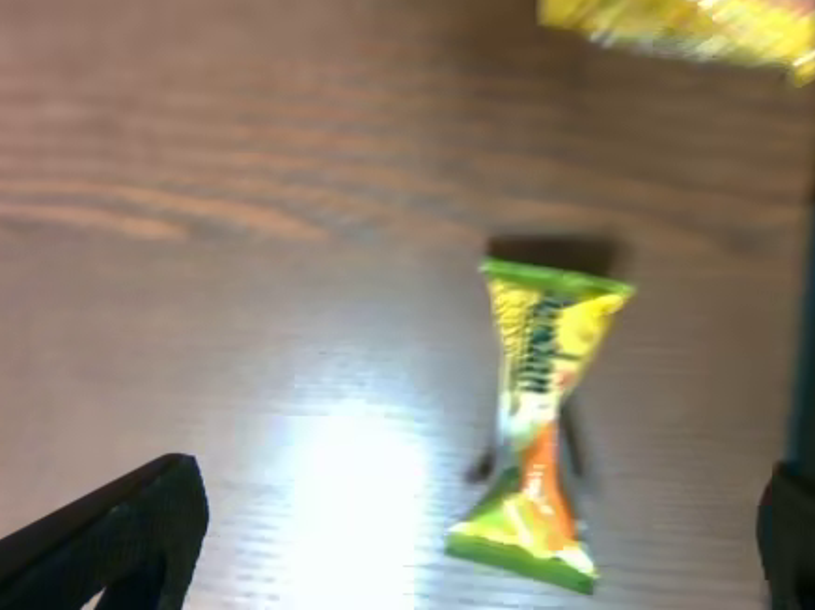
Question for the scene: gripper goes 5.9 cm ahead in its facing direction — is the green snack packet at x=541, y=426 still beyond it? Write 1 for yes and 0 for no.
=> 1
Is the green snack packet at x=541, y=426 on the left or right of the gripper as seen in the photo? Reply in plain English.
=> Compared with the jaws, the green snack packet at x=541, y=426 is off to the right.
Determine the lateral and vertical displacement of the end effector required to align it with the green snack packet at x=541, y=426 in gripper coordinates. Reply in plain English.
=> To line the gripper up with the green snack packet at x=541, y=426 in its own frame, it should move 2.3 cm right and 6.9 cm down.
